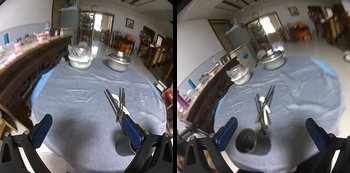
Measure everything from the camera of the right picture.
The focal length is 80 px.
Prompt: Please tell me the depth of the grey perforated utensil cup seen at 247,142 as seen from the camera. No need to be exact.
Response: about 22 centimetres

Prompt: Let me know the depth of the point at 334,126. No need to be exact.
Response: about 17 centimetres

Prompt: Range to the point at 288,46? No need to be exact.
Response: about 317 centimetres

Prompt: Guess how far the point at 278,121 is from the lens. No need to be exact.
Response: about 30 centimetres

Prompt: How far is it from the point at 328,95 over to the grey perforated utensil cup seen at 247,142? No need to be exact.
Response: about 36 centimetres

Prompt: For my depth test, please say which of the point at 328,95 and the point at 250,109 is the farther object.
Response: the point at 250,109

Prompt: In terms of distance to the camera, which is greater: the point at 313,54 or the point at 214,75?
Response: the point at 313,54

Prompt: Please determine how far apart the point at 334,126 and the point at 288,46 are. No need to be exact.
Response: about 365 centimetres

